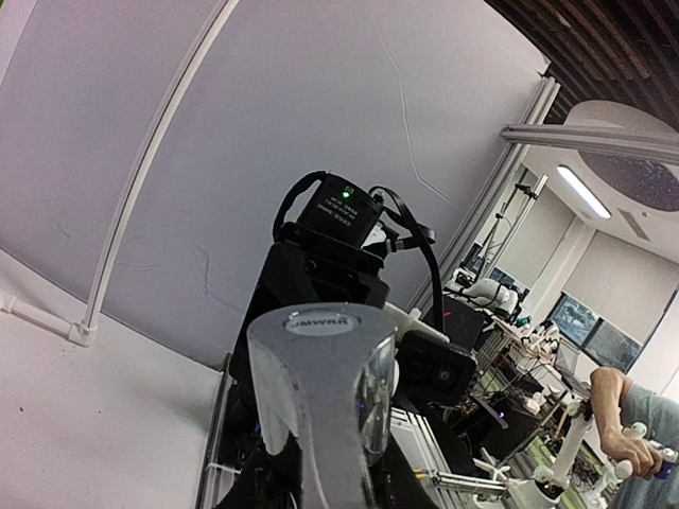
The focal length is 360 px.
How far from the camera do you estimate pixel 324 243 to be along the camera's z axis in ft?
0.67

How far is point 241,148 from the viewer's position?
0.62 m

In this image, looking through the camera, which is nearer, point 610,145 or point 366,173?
point 610,145

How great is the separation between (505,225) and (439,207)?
2.42 meters

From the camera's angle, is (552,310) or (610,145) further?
(552,310)

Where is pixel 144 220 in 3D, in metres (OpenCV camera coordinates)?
(-0.359, -0.054, 0.637)

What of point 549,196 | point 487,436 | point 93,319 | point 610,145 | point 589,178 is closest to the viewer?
point 610,145

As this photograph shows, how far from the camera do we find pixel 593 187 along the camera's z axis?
3131 mm

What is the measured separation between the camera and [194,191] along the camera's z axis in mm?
638

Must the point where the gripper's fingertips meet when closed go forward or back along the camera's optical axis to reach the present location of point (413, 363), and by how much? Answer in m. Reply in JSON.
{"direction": "forward", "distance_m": 0.107}

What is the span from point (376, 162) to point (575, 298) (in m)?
5.06

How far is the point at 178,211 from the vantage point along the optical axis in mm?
645

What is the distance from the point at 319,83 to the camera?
0.60 m

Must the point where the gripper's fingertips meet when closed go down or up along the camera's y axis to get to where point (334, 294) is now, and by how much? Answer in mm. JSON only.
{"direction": "up", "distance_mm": 29}

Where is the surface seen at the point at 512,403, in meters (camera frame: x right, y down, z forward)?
(1.357, 1.155, 2.285)

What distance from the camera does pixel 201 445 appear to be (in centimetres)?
51.2

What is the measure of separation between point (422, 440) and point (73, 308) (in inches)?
34.79

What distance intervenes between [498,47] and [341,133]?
377 mm

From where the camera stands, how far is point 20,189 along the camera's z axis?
57.7cm

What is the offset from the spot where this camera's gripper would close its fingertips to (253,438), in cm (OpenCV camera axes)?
(-13.6, 28.1, 47.0)

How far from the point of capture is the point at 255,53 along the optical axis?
1.871 ft

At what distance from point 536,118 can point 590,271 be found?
16.034 feet

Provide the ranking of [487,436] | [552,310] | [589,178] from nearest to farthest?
[487,436] < [589,178] < [552,310]

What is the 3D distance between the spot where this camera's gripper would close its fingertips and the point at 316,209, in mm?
192

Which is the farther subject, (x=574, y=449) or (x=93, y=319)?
(x=574, y=449)

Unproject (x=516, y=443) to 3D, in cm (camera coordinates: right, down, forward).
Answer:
(141.2, 148.8, 222.3)

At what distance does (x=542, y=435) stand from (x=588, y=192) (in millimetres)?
2731
